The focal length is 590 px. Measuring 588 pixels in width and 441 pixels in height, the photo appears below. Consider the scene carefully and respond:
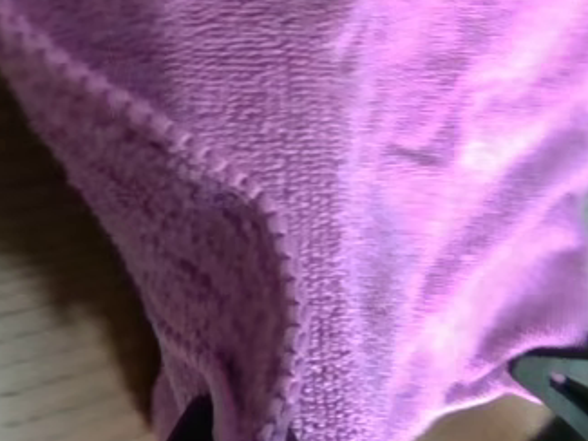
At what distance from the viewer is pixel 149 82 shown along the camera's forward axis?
0.322ft

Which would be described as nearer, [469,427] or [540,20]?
[540,20]

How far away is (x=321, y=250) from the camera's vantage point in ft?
0.455

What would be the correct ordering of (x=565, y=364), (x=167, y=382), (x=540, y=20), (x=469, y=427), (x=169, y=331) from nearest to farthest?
(x=169, y=331), (x=167, y=382), (x=540, y=20), (x=565, y=364), (x=469, y=427)

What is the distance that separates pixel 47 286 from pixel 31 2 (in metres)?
0.049

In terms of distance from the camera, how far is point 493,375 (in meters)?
0.267

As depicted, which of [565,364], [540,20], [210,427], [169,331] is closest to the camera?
[210,427]

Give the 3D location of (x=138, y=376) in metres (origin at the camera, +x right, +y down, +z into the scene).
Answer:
(-0.035, 0.035, 0.129)

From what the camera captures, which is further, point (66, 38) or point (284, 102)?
point (284, 102)

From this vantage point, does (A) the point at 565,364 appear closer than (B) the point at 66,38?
No

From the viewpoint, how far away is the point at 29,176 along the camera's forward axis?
0.299ft

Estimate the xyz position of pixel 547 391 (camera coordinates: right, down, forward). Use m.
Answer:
(0.111, 0.076, 0.275)

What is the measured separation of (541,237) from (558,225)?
0.014 metres

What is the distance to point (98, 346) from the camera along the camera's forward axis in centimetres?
11.7

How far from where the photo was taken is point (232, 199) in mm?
92

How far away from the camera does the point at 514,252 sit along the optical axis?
0.810 ft

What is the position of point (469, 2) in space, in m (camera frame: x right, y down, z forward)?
(0.045, -0.056, 0.156)

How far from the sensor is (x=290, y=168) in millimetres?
126

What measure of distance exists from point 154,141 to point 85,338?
49 mm

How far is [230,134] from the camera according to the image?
11.1 centimetres

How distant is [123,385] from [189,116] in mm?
63

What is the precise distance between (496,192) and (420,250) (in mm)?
45

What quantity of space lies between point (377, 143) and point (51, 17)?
8.7 centimetres
